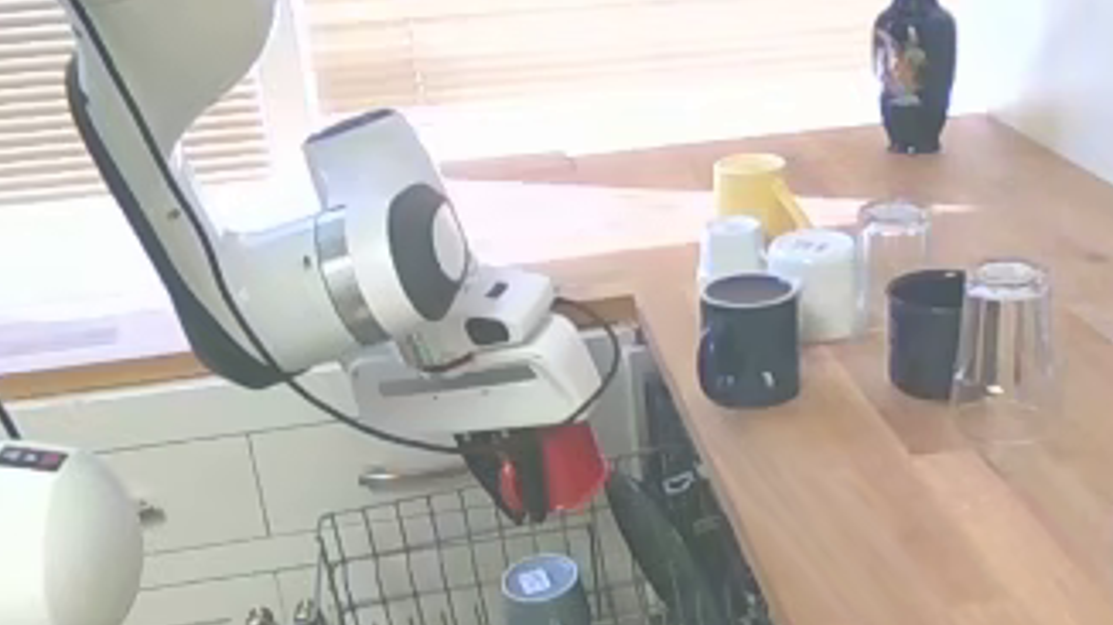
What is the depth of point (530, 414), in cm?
99.6
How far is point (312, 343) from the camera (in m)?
0.853
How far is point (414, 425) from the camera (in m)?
1.041
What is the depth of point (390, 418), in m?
1.045
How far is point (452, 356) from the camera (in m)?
0.982
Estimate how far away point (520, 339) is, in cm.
95.3
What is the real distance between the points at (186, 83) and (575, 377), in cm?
36.9
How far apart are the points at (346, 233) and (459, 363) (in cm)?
17.4
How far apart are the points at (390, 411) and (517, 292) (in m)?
0.160
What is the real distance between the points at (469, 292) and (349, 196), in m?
0.134
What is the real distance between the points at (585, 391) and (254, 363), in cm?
24.2
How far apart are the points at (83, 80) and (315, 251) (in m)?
0.171
